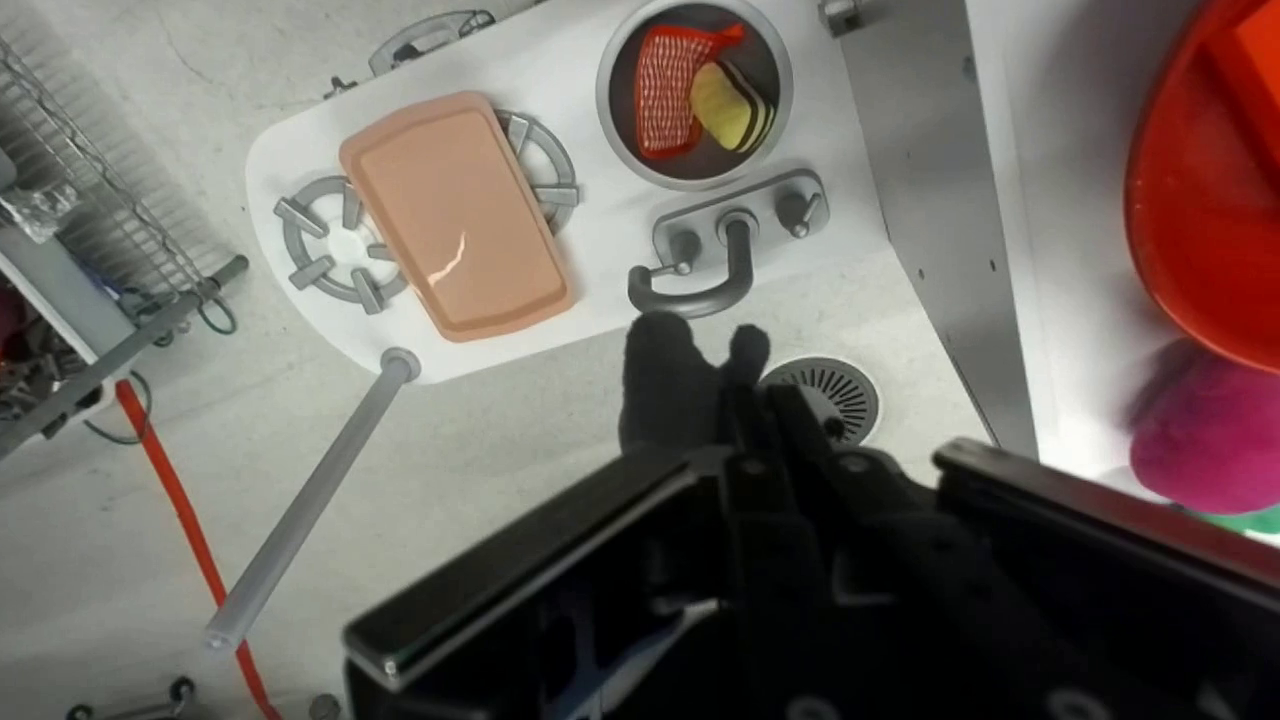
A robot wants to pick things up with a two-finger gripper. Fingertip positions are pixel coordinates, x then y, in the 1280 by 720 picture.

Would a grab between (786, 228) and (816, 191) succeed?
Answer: No

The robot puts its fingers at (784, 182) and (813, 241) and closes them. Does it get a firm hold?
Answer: Yes

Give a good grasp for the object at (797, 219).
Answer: [[790, 190], [812, 229]]

